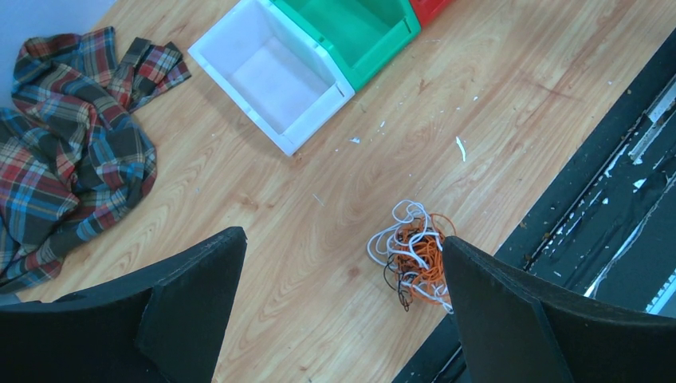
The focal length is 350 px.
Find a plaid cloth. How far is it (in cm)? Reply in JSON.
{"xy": [78, 171], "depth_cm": 49.1}
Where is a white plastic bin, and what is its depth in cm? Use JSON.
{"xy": [271, 67], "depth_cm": 49.9}
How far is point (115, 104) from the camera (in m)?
0.503
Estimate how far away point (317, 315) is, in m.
0.428
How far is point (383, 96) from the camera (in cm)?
46.9
